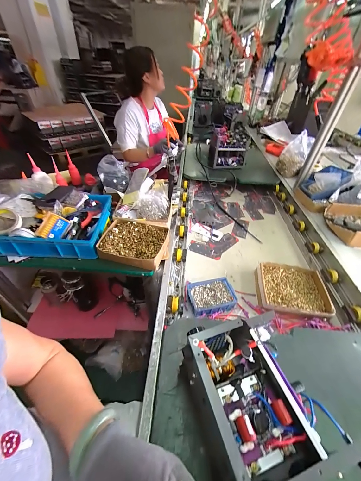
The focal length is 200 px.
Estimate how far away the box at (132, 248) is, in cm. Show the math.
Edge pixels: (99, 239), (168, 256)
Actual span ≈ 24.9 cm
Apparent span = √((168 − 99)² + (256 − 239)²) = 71 px
Distance from the camera = focal length × actual span / apparent span = 200 × 24.9 / 71 = 70.1 cm
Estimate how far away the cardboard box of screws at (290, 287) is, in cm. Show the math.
Edge pixels: (255, 286), (330, 297)
Actual span ≈ 26.1 cm
Apparent span = √((330 − 255)² + (297 − 286)²) = 76 px
Distance from the camera = focal length × actual span / apparent span = 200 × 26.1 / 76 = 68.7 cm
